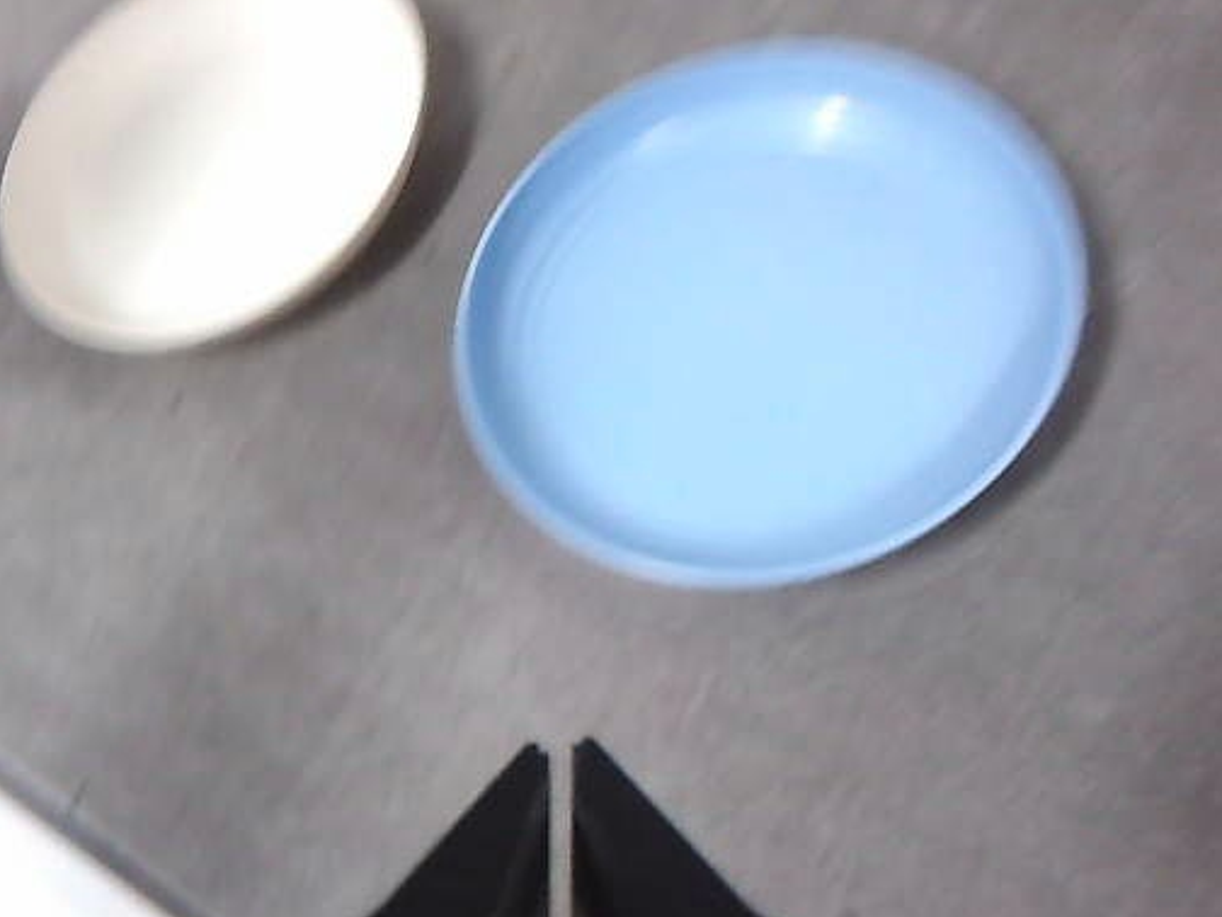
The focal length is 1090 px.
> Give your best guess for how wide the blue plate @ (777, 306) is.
20.3 cm
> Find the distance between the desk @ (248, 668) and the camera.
39.2 cm
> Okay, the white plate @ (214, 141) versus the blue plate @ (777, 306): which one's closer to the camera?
the blue plate
